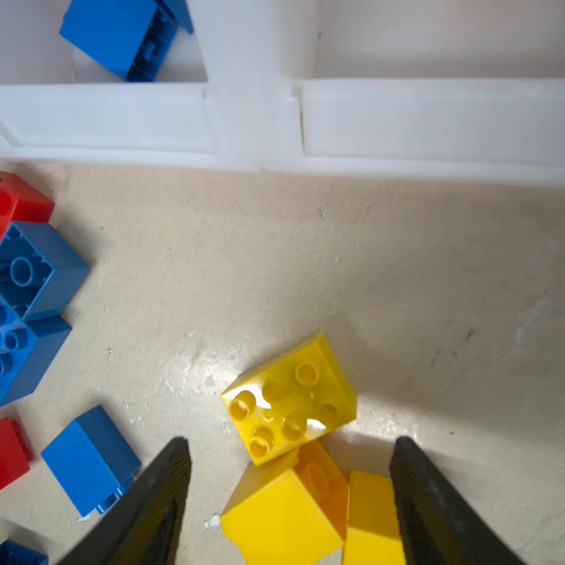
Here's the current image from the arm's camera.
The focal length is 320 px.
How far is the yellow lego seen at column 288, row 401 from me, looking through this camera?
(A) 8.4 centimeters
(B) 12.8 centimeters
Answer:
B
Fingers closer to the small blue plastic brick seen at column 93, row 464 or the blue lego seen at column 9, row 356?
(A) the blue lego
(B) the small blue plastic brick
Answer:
B
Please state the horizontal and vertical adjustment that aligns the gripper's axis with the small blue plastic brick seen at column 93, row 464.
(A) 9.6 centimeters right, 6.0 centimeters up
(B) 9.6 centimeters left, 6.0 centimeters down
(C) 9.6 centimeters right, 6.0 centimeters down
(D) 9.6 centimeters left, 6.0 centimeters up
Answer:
B
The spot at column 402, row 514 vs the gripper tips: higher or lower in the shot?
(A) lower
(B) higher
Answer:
A
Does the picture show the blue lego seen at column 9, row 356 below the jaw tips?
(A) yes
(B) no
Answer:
B
